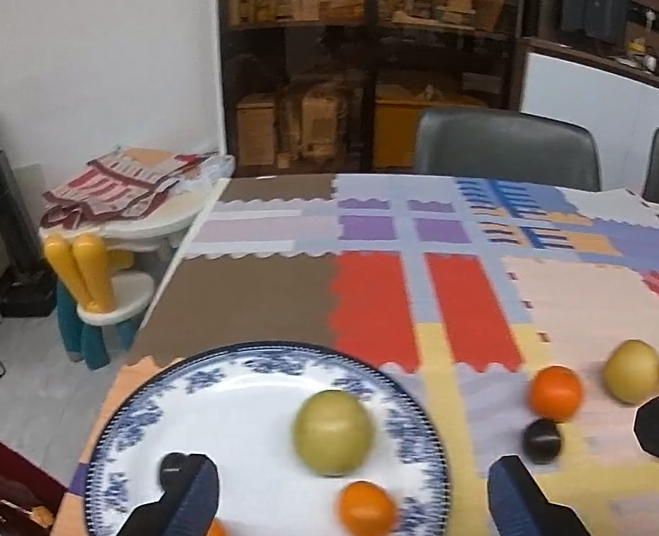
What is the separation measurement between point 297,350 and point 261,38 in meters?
1.211

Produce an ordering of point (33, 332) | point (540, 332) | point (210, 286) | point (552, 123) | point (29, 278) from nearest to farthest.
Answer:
point (540, 332)
point (210, 286)
point (552, 123)
point (33, 332)
point (29, 278)

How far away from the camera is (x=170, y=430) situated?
0.266 m

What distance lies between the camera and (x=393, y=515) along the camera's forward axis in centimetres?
20.1

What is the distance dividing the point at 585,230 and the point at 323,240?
14.38 inches

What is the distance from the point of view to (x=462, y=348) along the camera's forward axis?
0.344 m

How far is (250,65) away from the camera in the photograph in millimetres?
1259

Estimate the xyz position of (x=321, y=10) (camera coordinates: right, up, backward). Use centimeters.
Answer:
(-3.2, 76.2, -115.9)

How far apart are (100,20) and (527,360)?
1.713 meters

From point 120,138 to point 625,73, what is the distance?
67.95 inches

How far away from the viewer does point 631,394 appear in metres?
0.268

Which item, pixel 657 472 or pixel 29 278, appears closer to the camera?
pixel 657 472

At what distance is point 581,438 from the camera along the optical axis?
25.9cm

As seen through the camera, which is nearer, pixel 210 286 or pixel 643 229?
pixel 210 286

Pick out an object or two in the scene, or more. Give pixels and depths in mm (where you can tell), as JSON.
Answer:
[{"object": "glass cabinet", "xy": [369, 7]}, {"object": "plate", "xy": [240, 394], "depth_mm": 296}]

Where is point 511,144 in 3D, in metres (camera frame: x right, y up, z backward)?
(0.315, 0.229, -0.726)

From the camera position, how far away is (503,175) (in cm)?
72.9

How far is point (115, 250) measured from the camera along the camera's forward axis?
4.060 feet
